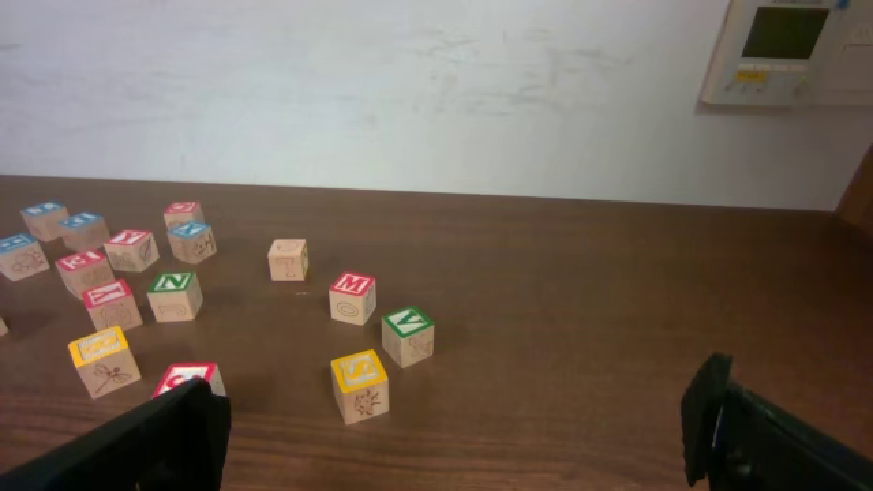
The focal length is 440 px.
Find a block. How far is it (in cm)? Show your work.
Position in the image: (359, 377)
Edge pixels: (352, 354), (369, 416)
Apparent span = √((369 - 352)² + (416 - 354)²) = 64 px
Real span ≈ 4.1 cm
Distance from the camera = focal length · real span / apparent span = 440 · 4.1 / 64 = 28.2 cm
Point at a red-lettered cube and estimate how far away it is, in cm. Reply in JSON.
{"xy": [111, 304], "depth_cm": 34.3}
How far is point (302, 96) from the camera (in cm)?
56.5
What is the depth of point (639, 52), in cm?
52.6
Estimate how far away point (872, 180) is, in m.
0.578
